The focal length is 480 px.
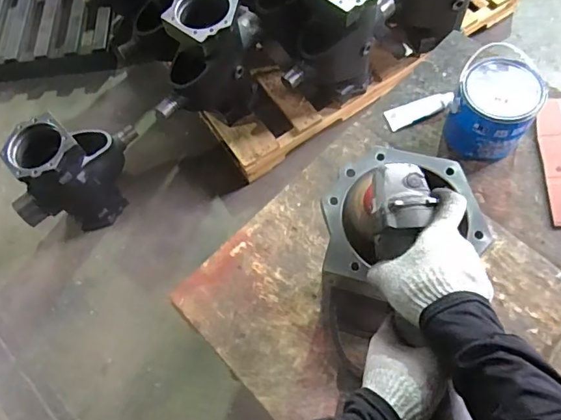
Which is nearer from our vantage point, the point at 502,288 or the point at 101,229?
the point at 502,288

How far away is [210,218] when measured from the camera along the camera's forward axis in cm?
158.9

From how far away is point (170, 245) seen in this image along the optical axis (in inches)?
61.16

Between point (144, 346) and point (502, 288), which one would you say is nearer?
point (502, 288)

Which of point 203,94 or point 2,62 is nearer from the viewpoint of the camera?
point 203,94

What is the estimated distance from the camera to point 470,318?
1.268ft

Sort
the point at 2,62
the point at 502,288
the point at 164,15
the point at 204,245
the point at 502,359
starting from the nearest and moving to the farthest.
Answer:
the point at 502,359, the point at 502,288, the point at 164,15, the point at 204,245, the point at 2,62

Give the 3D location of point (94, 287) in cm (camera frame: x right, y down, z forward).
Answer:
(-60.1, 24.9, 153.9)

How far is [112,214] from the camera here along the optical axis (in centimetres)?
159.4

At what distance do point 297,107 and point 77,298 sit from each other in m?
0.944

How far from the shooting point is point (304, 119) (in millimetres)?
1585

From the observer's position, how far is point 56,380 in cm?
144.4

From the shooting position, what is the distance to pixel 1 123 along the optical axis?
5.983 ft

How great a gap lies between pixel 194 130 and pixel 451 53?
3.026 ft

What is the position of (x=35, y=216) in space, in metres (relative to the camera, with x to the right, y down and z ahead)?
(-0.735, 0.018, 1.413)

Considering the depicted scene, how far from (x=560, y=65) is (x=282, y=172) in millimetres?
1103

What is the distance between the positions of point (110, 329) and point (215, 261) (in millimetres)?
658

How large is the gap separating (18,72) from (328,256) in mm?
1698

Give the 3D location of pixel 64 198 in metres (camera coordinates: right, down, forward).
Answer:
(-0.644, -0.034, 1.403)

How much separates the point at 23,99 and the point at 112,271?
32.67 inches

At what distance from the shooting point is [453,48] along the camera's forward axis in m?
1.178

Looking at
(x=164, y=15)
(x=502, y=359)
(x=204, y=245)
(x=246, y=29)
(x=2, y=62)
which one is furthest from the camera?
(x=2, y=62)

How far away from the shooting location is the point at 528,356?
354 mm
